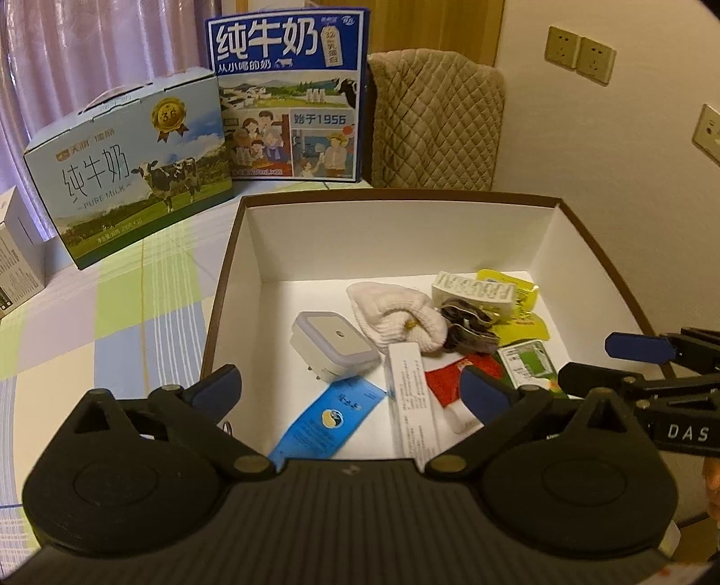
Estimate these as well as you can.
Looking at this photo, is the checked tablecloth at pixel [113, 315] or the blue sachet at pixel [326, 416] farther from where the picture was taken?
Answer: The checked tablecloth
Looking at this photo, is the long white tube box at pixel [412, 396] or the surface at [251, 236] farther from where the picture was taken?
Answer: The surface at [251, 236]
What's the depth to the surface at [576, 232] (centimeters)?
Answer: About 29.8 centimeters
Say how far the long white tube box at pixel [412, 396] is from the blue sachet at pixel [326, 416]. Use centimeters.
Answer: About 7.4 centimeters
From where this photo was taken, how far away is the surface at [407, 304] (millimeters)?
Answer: About 288 millimeters
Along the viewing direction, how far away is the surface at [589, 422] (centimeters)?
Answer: About 6.6 centimeters
